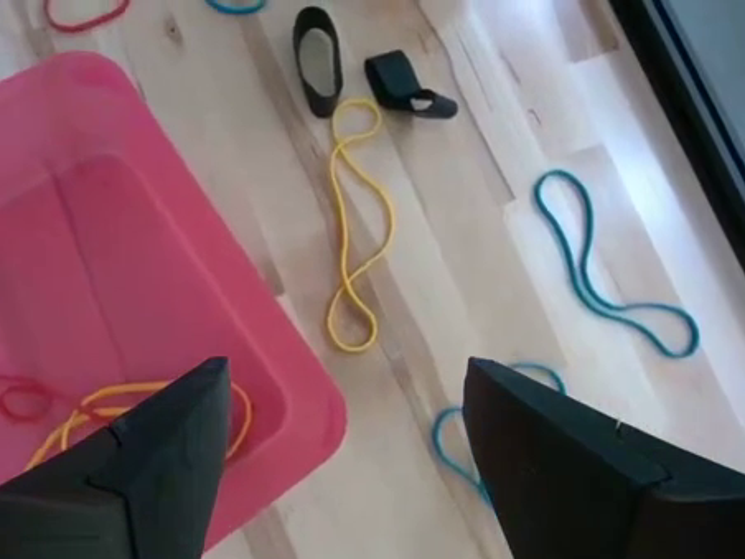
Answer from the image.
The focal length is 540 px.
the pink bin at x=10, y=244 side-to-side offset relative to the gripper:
Left 6 in.
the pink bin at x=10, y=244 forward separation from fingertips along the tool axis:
6 in.
